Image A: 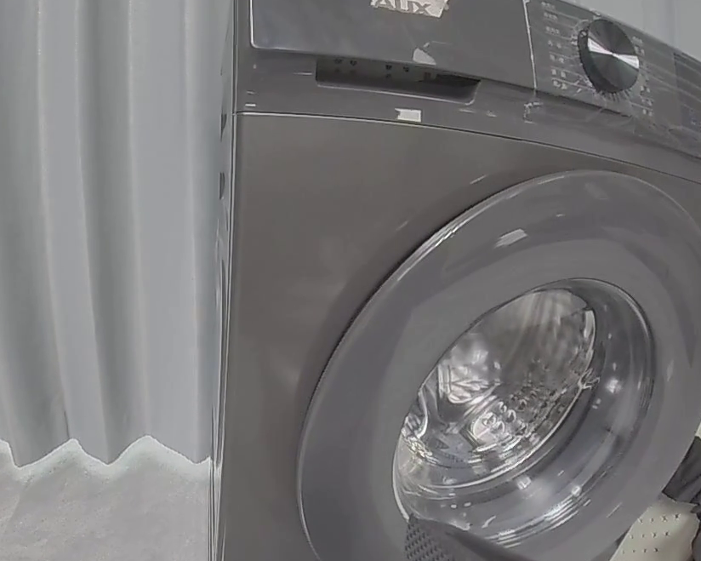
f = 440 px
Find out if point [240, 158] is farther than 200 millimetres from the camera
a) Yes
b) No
a
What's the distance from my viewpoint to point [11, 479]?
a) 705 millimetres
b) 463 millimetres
a
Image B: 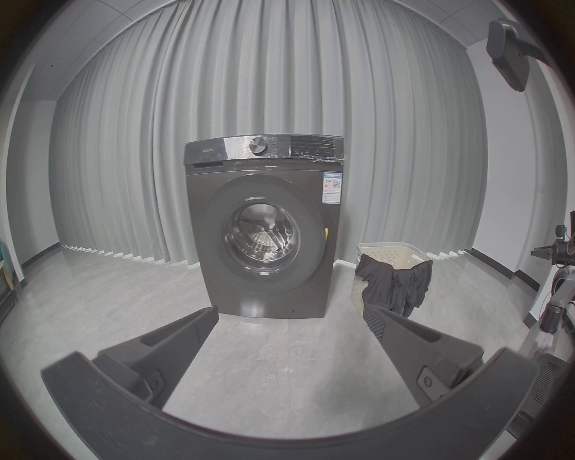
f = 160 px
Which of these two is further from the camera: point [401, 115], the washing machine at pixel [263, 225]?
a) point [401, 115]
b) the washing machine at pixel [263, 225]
a
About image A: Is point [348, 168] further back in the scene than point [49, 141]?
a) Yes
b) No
b
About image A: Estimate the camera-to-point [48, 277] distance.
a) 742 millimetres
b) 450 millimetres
a
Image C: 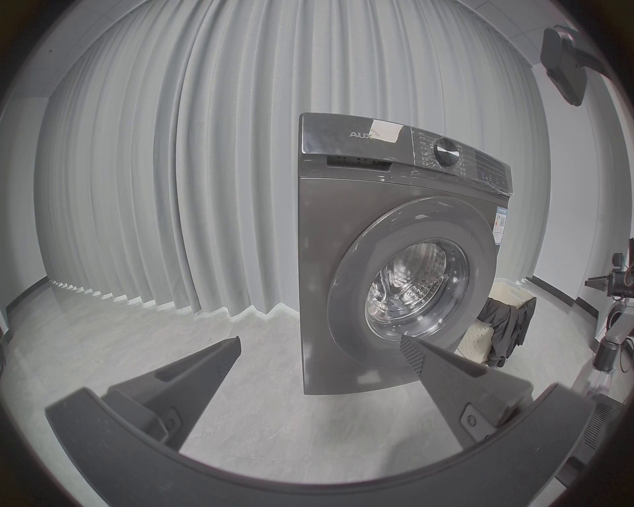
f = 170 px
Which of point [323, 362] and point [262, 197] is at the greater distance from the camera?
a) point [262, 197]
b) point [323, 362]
a
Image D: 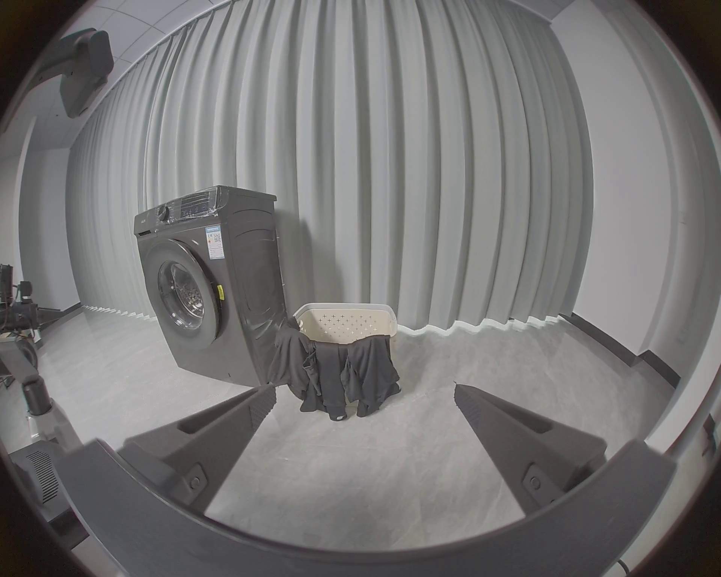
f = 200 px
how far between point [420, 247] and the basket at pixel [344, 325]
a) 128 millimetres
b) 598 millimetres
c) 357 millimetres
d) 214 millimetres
b
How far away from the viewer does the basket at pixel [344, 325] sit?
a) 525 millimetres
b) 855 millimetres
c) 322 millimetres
b
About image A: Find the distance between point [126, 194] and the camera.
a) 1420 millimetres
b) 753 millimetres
b
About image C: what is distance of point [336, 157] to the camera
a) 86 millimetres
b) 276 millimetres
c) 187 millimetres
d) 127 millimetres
b
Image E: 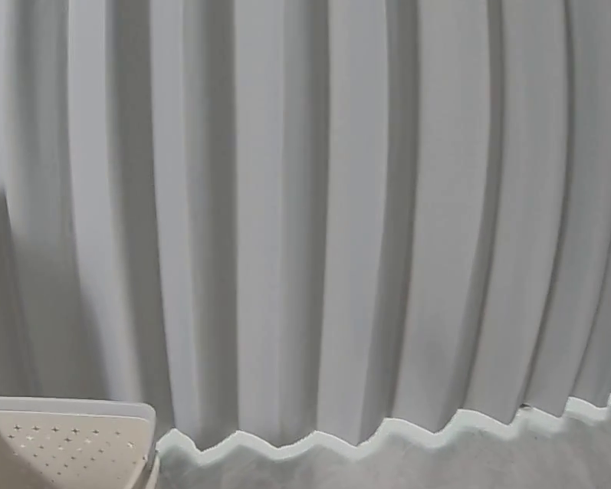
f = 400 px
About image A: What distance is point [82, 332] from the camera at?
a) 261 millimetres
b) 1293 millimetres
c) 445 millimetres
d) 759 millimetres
d
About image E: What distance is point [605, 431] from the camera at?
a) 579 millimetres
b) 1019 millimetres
b
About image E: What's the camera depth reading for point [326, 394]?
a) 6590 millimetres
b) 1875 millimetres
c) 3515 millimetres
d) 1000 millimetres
d
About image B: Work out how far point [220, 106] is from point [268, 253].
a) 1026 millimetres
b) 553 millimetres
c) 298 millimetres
a
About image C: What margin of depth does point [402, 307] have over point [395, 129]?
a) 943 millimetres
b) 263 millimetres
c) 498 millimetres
b
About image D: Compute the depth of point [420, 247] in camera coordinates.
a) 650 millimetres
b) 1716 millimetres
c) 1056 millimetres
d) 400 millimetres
c
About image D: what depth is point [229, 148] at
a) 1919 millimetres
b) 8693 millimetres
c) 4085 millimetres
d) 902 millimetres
d
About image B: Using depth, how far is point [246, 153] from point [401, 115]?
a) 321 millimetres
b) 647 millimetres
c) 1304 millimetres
c
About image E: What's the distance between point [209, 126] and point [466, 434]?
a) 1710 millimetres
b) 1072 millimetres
b
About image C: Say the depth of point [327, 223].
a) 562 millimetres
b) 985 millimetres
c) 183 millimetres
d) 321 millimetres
d
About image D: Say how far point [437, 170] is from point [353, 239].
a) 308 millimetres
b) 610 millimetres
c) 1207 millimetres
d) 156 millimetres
b
